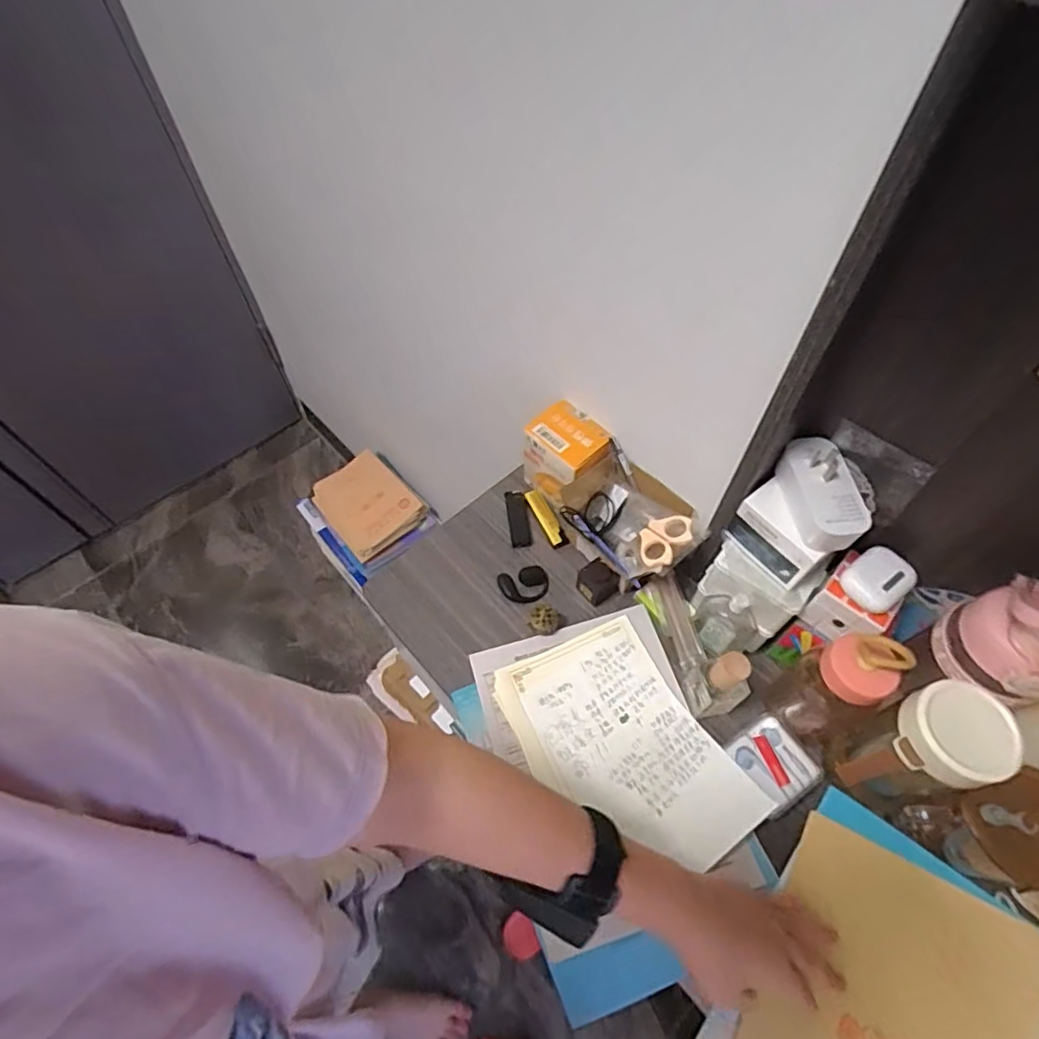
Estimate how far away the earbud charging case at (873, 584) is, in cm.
49.8
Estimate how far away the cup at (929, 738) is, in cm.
47.1
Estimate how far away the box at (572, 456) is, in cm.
69.1
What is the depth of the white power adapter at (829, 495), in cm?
49.2
